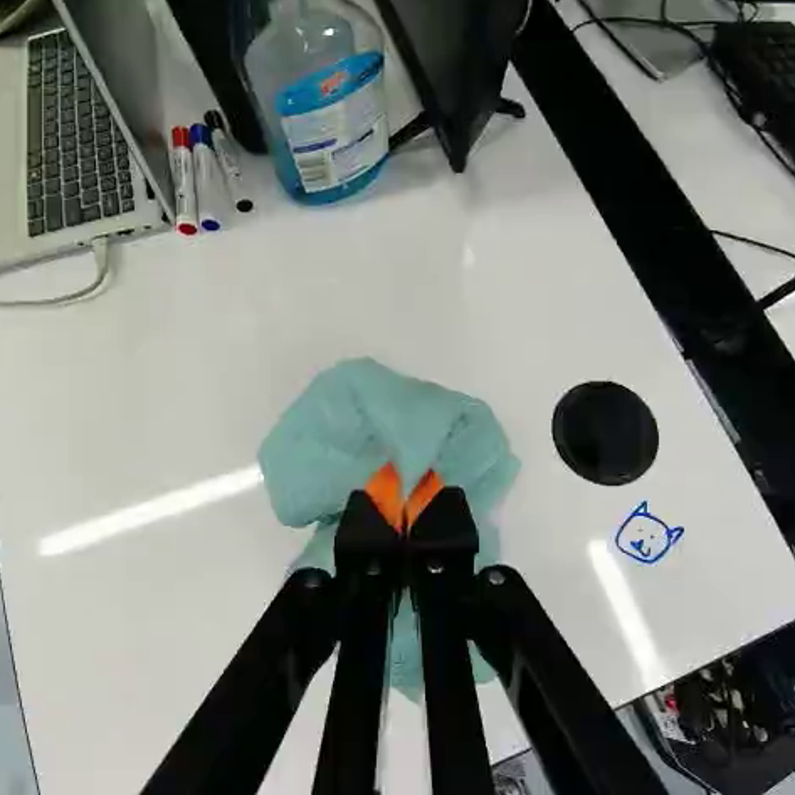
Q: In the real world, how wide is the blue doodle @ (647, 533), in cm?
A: 4.2
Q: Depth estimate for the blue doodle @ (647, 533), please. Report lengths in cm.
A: 32.1
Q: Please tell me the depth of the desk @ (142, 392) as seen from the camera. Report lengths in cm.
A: 35.1
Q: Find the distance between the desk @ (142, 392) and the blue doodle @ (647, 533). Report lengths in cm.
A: 44.0
